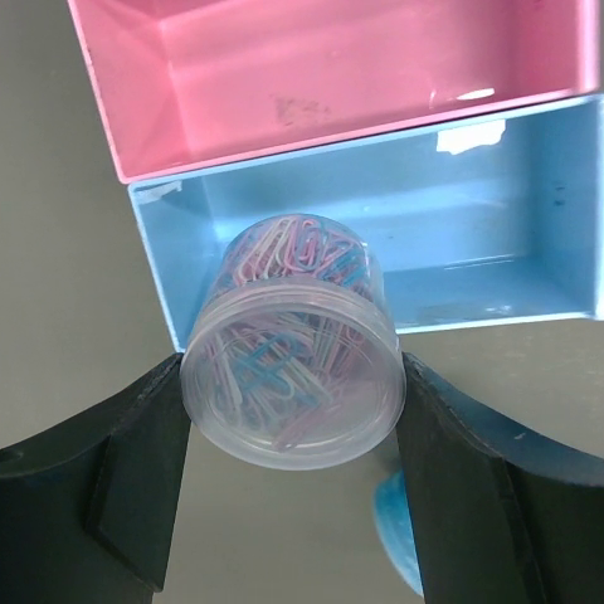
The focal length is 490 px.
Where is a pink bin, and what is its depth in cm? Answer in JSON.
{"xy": [205, 82], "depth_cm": 23.8}
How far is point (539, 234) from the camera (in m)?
0.221
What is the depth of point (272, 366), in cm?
12.7
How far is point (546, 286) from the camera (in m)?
0.197
